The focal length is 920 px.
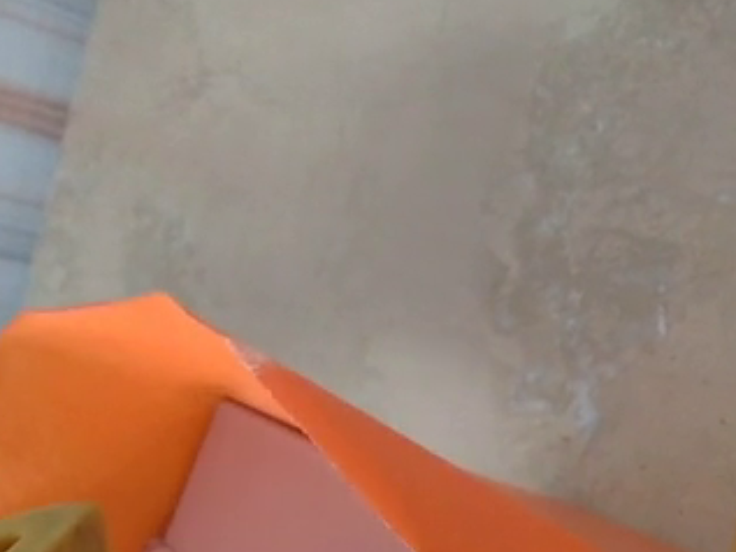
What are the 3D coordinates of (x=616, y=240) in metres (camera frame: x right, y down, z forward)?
(0.090, -0.013, 0.328)

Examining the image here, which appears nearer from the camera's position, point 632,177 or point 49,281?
point 632,177

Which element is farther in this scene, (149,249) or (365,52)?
(149,249)

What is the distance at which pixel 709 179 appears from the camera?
0.996 ft

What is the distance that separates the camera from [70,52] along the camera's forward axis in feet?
2.531

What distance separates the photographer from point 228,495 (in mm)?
223

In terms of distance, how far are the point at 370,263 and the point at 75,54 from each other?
463 mm

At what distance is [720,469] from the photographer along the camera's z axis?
0.284 m

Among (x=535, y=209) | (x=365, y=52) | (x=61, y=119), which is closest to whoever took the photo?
(x=535, y=209)

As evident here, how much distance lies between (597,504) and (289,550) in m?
0.150

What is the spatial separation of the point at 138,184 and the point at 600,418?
40.1 centimetres

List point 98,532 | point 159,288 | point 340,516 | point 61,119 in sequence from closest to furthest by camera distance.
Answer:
point 98,532 → point 340,516 → point 159,288 → point 61,119

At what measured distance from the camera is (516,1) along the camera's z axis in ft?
1.272

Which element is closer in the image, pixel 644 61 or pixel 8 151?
pixel 644 61

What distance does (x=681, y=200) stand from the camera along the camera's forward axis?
310mm

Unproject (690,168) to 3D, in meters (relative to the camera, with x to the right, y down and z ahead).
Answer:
(0.112, -0.037, 0.310)

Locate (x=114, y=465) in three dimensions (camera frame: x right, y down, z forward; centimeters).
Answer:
(-5.9, 4.4, 22.1)

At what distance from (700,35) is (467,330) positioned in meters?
0.145

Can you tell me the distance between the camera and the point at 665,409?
0.302 metres

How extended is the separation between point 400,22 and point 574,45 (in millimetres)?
115

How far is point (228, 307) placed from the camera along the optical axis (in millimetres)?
513

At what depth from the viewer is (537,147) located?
36.4 centimetres

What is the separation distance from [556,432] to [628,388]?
0.112 ft
